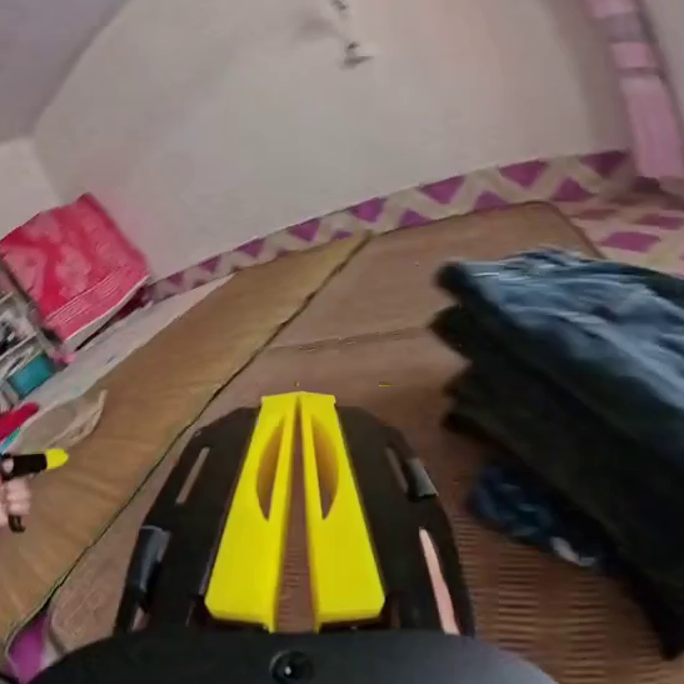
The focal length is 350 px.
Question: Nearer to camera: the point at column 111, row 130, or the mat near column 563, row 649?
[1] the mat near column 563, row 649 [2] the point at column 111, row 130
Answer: [1]

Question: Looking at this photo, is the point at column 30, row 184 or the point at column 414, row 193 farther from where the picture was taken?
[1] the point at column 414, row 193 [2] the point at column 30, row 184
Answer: [2]

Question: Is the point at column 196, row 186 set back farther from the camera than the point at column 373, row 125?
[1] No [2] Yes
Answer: [2]

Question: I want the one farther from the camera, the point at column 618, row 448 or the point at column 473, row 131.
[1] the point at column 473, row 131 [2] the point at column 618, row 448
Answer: [1]

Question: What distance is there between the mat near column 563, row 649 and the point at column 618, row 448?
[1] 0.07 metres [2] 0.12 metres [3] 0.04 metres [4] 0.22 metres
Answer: [4]

